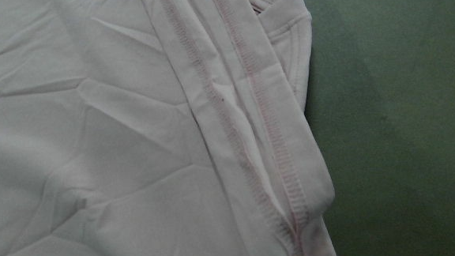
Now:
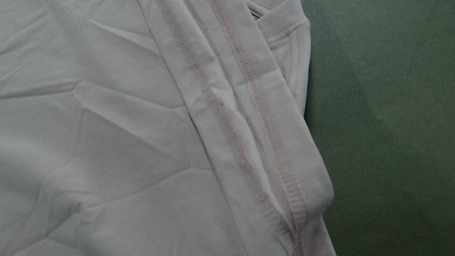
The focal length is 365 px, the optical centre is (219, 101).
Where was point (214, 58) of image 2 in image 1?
[216, 54]
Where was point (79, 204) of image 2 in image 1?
[84, 200]
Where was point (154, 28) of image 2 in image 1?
[157, 26]
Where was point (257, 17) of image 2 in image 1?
[258, 12]
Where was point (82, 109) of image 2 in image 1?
[86, 106]
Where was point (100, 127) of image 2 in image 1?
[104, 124]
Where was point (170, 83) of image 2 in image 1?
[173, 80]
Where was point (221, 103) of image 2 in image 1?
[225, 100]
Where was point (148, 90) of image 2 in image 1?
[151, 87]
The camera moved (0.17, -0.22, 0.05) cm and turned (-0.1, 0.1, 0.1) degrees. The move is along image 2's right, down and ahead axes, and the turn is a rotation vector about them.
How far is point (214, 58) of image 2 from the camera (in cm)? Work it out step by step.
Match in image 1: (216, 54)
Lens distortion: small
Corrected for the turn = (216, 54) rotated by (0.1, -0.1, -0.1) degrees = (215, 53)
Shift in y = 53 - 58 = -5 px, too small to triangulate
Depth by eye ≈ 22.1 cm
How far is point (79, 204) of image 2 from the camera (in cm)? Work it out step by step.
Match in image 1: (84, 200)
Lens distortion: small
Corrected for the turn = (84, 200) rotated by (0.1, -0.1, -0.1) degrees = (84, 200)
Shift in x = 84 - 79 = 5 px, too small to triangulate
Depth by eye ≈ 21.8 cm
